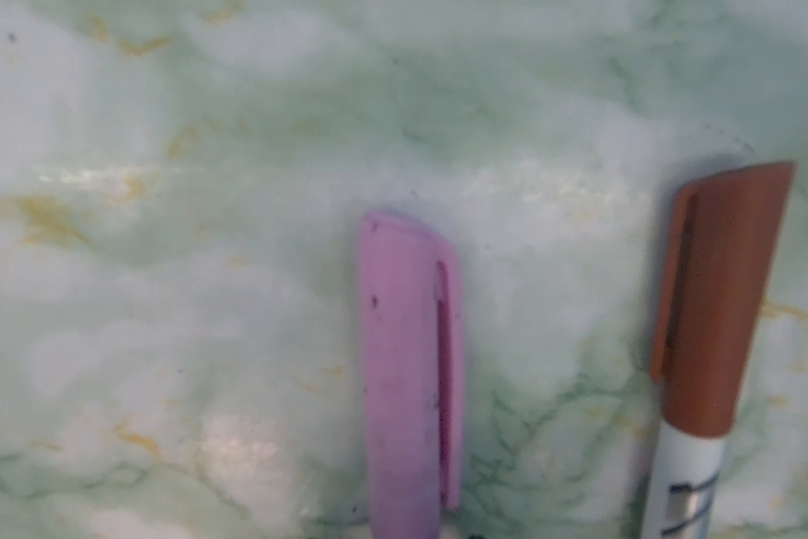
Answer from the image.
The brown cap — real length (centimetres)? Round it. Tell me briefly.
Probably 4 centimeters.
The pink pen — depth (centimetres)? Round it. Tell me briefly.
7 centimeters from the camera.
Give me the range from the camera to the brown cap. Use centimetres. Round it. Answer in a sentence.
Its depth is about 7 centimeters.
